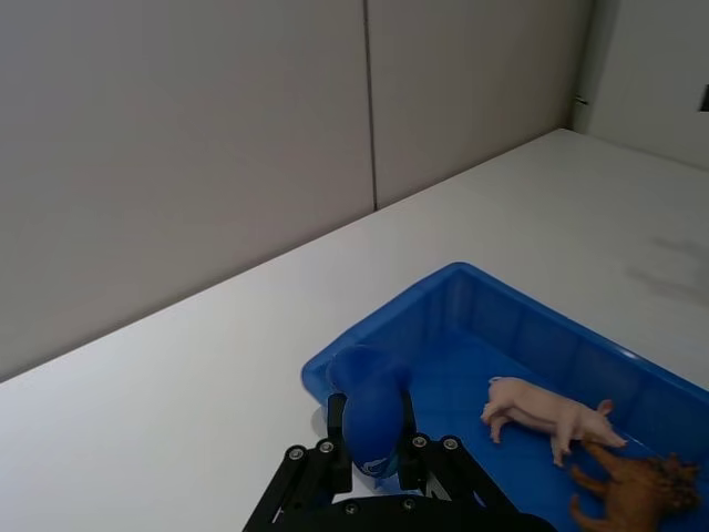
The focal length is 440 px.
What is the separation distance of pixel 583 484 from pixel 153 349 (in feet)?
1.18

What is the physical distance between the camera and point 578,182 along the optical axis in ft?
2.05

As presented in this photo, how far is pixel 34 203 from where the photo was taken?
35.9cm

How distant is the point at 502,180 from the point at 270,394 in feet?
1.50

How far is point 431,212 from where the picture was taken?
0.57 m

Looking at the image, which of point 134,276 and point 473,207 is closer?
point 134,276

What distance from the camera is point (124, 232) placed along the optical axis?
0.41 metres

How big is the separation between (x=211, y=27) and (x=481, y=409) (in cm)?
39.3

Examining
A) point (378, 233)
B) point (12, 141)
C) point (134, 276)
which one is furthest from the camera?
point (378, 233)

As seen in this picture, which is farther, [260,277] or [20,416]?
[260,277]

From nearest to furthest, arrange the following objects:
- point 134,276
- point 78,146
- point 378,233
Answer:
point 78,146 → point 134,276 → point 378,233

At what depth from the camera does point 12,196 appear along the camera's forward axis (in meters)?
0.35

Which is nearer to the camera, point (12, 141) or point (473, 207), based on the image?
point (12, 141)

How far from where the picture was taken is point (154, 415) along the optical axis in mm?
345

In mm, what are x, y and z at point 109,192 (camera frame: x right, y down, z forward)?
(-222, -61, 390)

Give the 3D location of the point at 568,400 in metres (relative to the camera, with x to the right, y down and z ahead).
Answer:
(0.155, 0.103, 0.317)

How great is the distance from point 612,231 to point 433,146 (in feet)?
0.83

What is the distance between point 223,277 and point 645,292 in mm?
451

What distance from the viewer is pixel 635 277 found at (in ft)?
1.50

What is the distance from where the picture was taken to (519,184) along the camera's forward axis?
625 mm

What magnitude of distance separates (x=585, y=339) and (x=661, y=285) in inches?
7.92

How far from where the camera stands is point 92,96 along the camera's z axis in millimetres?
350

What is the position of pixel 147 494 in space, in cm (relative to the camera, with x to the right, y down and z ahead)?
(-14.4, 16.2, 29.8)
